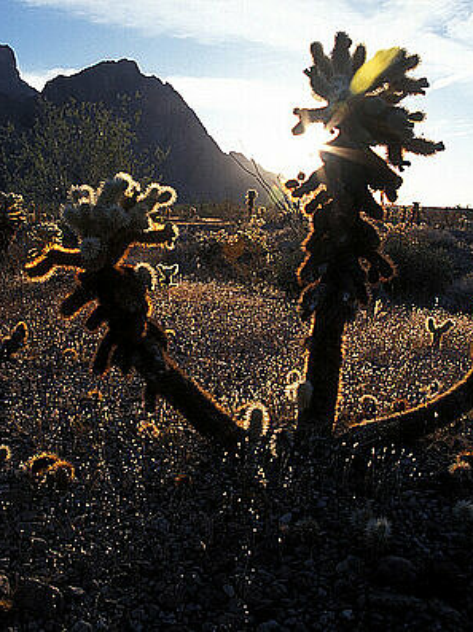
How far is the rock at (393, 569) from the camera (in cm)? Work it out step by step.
Edges: (375, 571), (416, 571)
True span ≈ 24.6 cm
Span in the image = 416 − 375 = 41 px
Focal length ≈ 550 px
Distance = focal length × true span ÷ span in the image = 550 × 24.6 ÷ 41 = 330.0 cm
